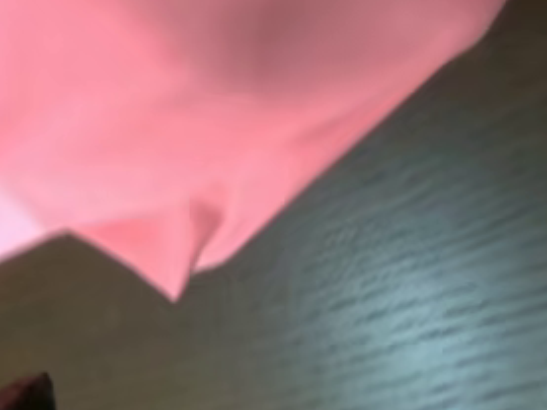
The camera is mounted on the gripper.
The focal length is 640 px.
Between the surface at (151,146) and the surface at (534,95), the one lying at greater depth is the surface at (151,146).
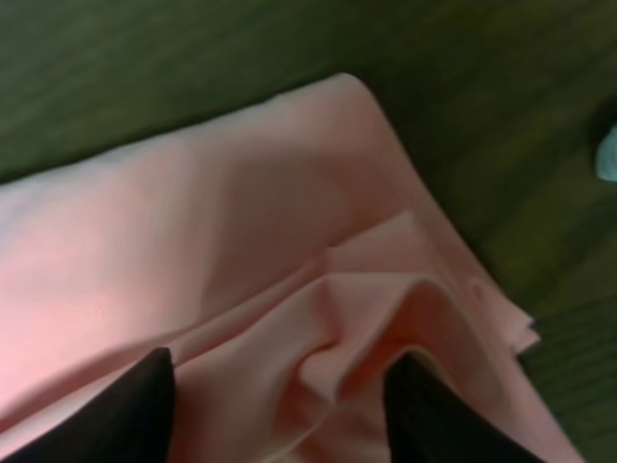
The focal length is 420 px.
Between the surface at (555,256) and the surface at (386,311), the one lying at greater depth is the surface at (555,256).
